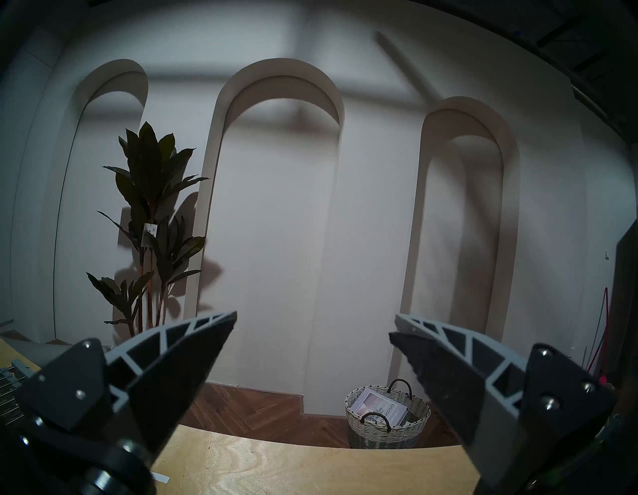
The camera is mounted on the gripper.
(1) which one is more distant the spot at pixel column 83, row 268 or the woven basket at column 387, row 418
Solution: the spot at pixel column 83, row 268
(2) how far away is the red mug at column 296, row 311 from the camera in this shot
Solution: The camera can't see the red mug from here.
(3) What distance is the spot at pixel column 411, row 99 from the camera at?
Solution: 1.45 m
